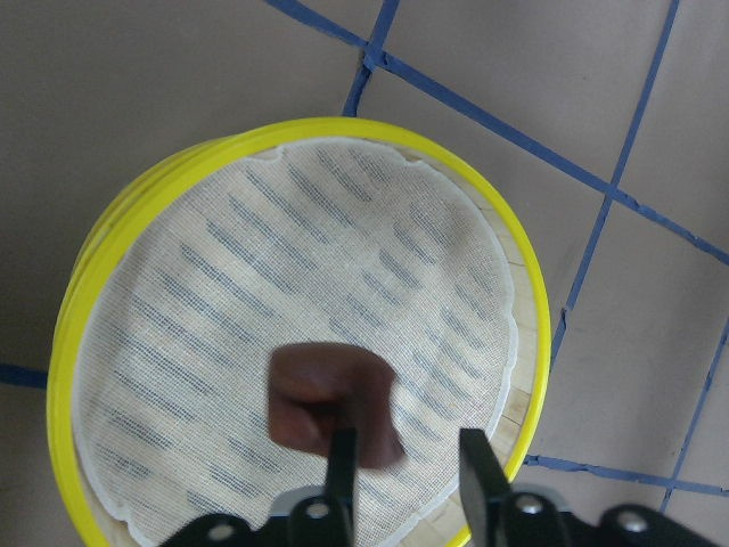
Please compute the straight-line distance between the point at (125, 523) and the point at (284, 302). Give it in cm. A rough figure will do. 11 cm
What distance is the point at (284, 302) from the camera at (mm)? 241 mm
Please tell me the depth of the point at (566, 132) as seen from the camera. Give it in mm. 410 mm
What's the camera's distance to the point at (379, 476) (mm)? 278 mm
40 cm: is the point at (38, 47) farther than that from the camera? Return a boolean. False
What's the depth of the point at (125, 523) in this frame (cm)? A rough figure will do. 21 cm
